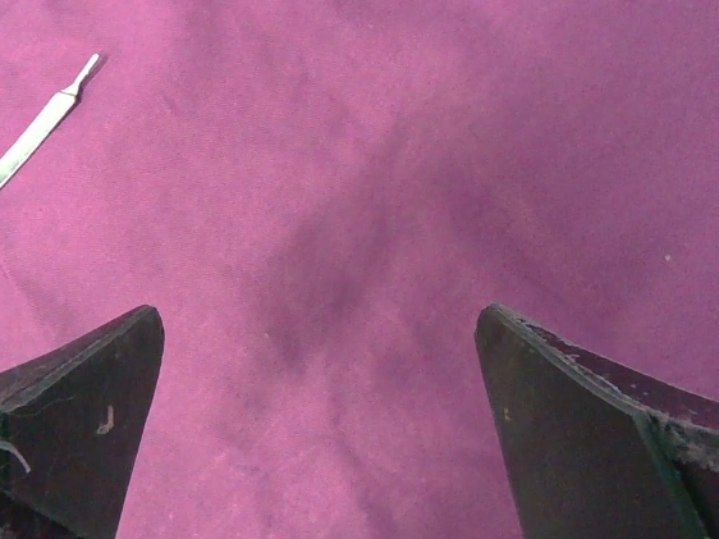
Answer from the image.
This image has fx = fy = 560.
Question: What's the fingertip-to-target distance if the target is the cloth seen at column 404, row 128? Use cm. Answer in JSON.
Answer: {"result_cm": 10.2}

